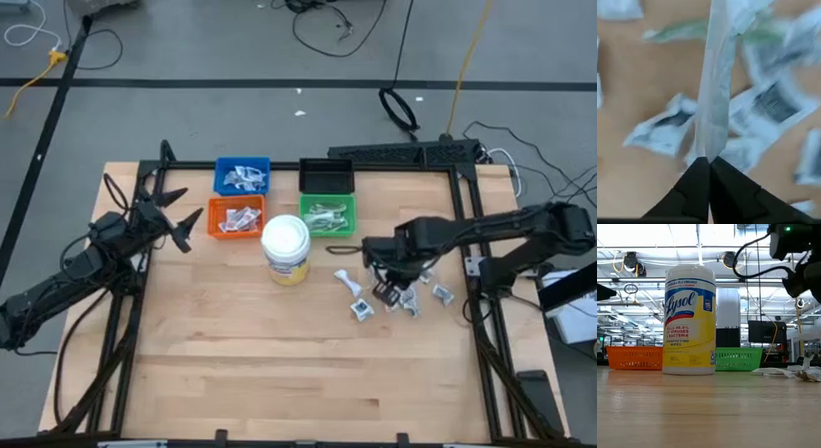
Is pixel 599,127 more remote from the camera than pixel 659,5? Yes.
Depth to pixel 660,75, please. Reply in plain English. Depth: 17.2 centimetres.
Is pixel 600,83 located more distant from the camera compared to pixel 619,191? No.
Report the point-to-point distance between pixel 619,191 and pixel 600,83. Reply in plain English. Best guess: 9.2 centimetres.
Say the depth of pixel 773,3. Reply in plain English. About 16.1 centimetres from the camera.
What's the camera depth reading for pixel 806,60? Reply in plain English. I'd estimate 17.3 centimetres.
